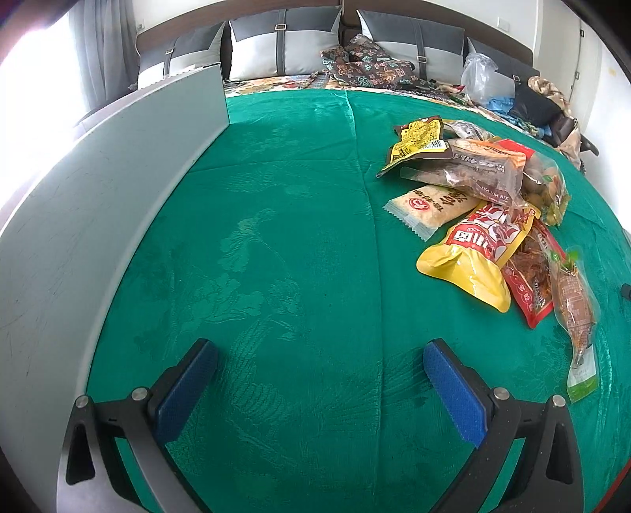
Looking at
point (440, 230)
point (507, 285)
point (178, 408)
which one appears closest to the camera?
point (178, 408)

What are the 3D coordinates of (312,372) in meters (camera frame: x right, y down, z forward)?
(-0.003, 0.047, 0.108)

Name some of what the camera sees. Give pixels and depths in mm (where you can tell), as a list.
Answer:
- yellow packet [473, 257]: 119 mm
- grey upright board [99, 205]
- green cloth [276, 245]: 152 mm
- snacks [485, 209]: 147 mm
- red packet [532, 284]
- long clear sachet [574, 308]

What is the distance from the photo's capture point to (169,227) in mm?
165

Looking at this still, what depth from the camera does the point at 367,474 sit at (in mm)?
78

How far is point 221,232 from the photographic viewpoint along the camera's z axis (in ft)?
0.52

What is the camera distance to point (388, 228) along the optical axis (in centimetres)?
16.0

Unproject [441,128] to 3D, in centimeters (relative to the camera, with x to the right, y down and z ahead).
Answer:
(13.5, -15.8, 21.1)

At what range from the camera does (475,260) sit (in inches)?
4.66

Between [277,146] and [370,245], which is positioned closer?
[370,245]

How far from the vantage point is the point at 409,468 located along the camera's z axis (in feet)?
0.25

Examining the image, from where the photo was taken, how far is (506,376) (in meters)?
0.10

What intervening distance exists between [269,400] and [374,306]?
72 mm

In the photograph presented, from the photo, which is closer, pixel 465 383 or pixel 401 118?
pixel 465 383

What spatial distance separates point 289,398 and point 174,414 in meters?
0.05

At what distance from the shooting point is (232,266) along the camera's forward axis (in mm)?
143

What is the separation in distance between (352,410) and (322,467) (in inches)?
1.21

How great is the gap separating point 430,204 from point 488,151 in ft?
0.36
